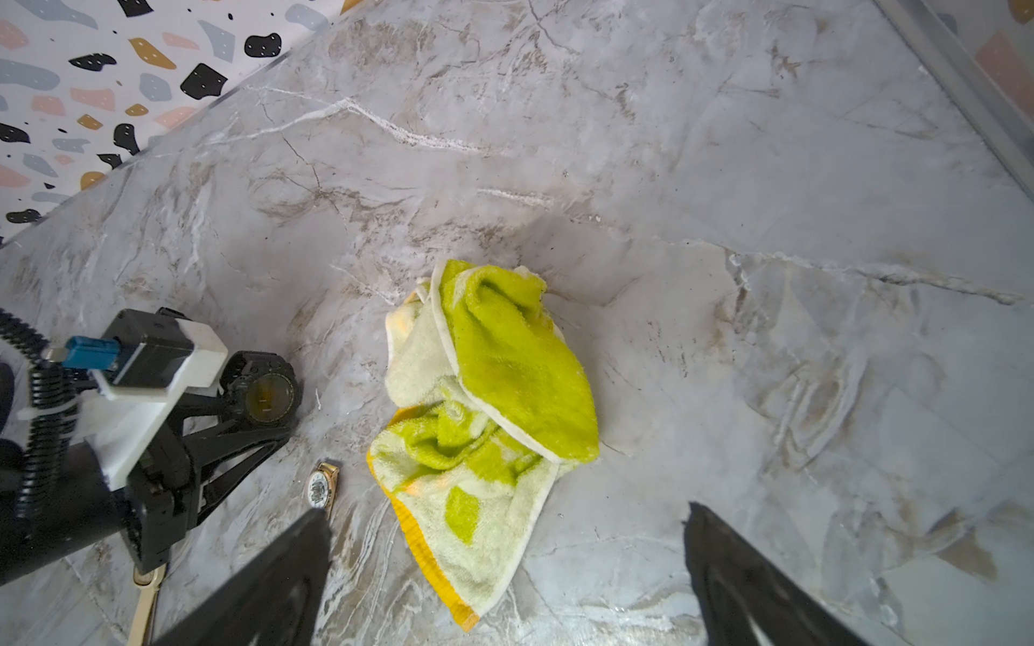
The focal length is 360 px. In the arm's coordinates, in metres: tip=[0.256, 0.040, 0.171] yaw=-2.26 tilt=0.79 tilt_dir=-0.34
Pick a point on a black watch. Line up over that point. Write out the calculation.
Black watch: at (269, 392)
Where the gripper would land: (588, 468)
Offset right in the image ~ -0.252 m
Offset up in the image ~ 0.049 m
Image right, in the arm's axes = (cos(yaw), sin(yaw)) = (cos(-2.26), sin(-2.26)) = (-0.636, -0.772)
Image up, in the arm's axes = (-sin(yaw), cos(yaw)) = (0.772, -0.636)
Move = offset right * image right + offset up * image up = -0.252 * (-0.636, -0.772) + 0.049 * (0.772, -0.636) = (0.198, 0.163) m
Target = tip + move = (0.256, 0.040) + (0.198, 0.163) = (0.454, 0.203) m
Length of the move = sqrt(0.198**2 + 0.163**2) = 0.256 m
Lined up already (within 0.02 m)? 0.256 >= 0.02, so no
